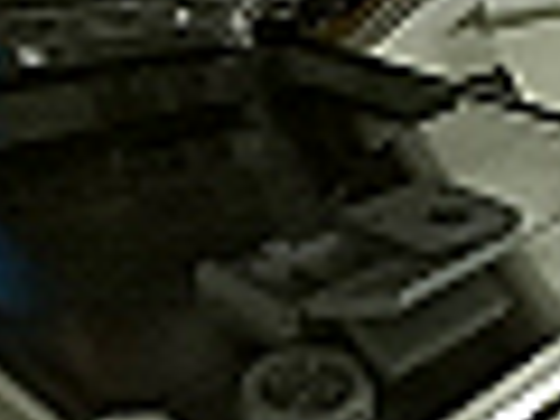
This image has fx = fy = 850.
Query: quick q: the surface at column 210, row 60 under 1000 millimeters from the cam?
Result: yep
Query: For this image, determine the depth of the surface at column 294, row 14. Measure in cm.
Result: Looks like 89.6 centimeters.
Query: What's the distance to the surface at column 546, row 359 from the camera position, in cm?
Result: Close to 34.4 centimeters.
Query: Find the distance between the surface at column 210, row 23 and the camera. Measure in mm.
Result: Depth: 877 millimeters.
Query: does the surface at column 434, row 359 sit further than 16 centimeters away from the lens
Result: yep
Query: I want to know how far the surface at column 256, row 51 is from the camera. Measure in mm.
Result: Roughly 893 millimeters.
